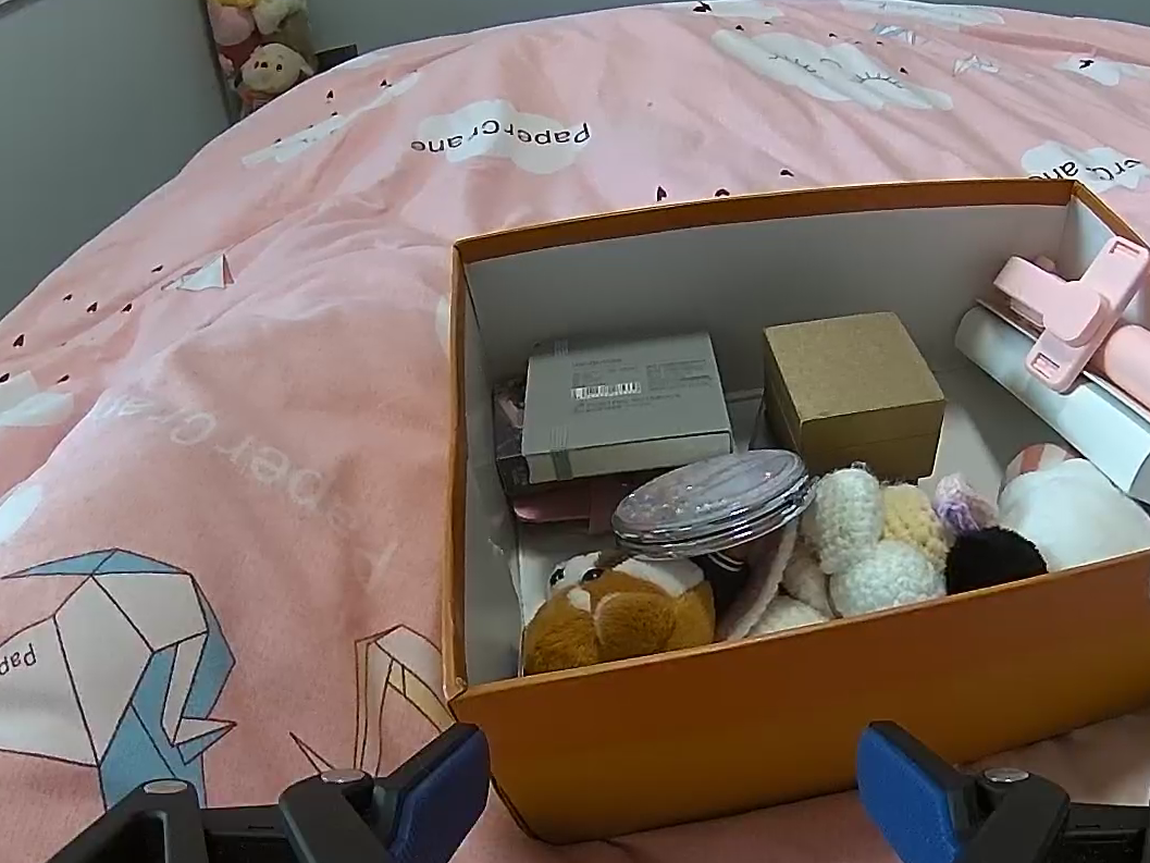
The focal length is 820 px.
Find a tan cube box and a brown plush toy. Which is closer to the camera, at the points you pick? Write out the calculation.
Tan cube box: pixel (852, 390), depth ≈ 29.6 cm
Brown plush toy: pixel (617, 606), depth ≈ 24.4 cm
Comparison: 24.4 < 29.6
Closer to the camera: brown plush toy
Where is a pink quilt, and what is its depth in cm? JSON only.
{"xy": [145, 538], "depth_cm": 23.0}
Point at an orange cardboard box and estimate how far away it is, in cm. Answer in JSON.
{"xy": [617, 749], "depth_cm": 21.9}
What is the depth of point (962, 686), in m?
0.23
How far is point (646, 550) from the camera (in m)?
0.27
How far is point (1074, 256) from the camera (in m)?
0.35
